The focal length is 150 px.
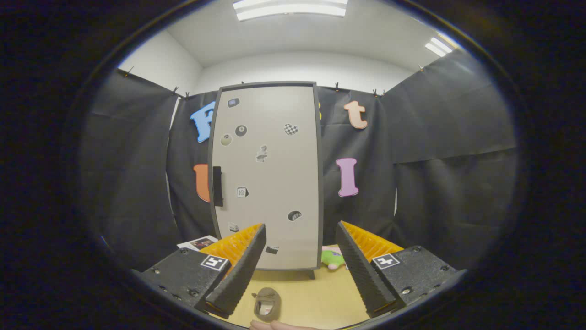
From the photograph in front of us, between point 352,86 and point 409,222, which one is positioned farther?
point 352,86

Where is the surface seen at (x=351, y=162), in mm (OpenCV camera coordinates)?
(442, -45, 1140)

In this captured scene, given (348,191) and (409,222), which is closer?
(409,222)

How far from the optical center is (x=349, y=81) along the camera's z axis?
1.303 meters

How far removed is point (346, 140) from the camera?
45.98 inches

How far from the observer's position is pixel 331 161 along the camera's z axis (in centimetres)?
115.3

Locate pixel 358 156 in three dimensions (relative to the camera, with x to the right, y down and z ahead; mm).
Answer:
(506, -102, 1141)

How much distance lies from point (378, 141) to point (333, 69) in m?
1.124

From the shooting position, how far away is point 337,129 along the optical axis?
3.755 ft

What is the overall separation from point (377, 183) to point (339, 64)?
1615 millimetres

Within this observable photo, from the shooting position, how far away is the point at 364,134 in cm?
114.0

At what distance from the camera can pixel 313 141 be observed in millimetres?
486

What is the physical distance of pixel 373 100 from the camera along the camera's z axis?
1.049 metres

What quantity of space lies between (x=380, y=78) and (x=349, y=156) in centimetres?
136.6

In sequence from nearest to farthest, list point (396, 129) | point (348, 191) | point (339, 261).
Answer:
point (339, 261) → point (396, 129) → point (348, 191)

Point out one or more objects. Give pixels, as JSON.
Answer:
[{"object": "shoe cabinet", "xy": [268, 176]}, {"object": "tabletop", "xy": [316, 298]}]

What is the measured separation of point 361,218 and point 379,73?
2.002 metres

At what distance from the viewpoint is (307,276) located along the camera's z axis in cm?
52.6
